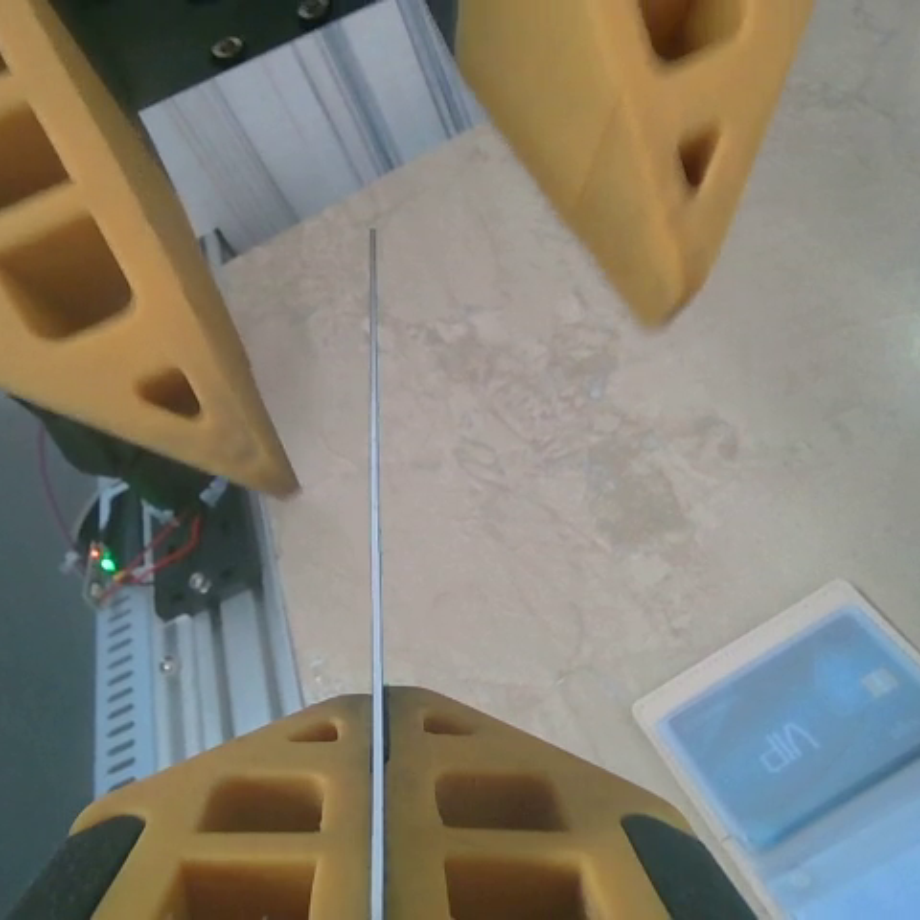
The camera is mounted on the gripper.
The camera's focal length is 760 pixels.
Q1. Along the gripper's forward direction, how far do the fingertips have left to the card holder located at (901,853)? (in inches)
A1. 4.0

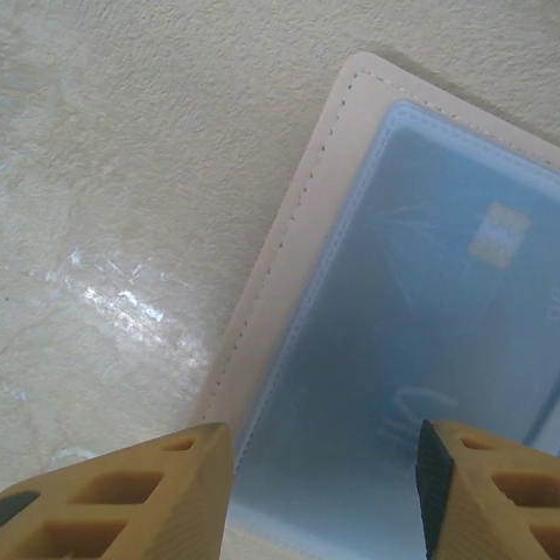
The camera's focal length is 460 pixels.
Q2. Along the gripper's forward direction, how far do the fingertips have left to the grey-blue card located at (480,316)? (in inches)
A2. 0.4

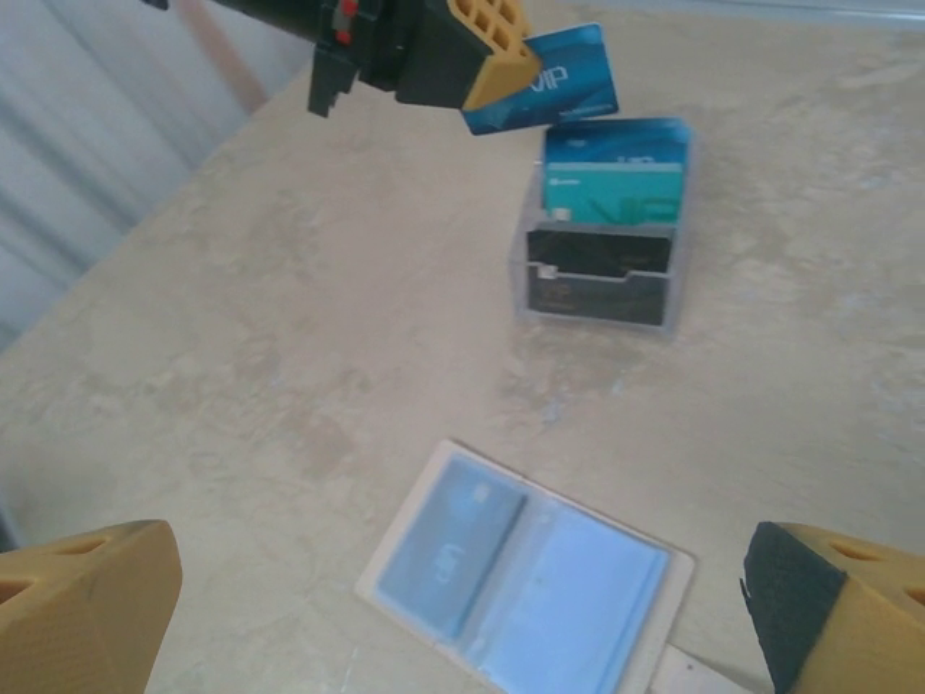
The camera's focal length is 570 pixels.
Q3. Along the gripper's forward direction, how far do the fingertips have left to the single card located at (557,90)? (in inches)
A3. 9.7

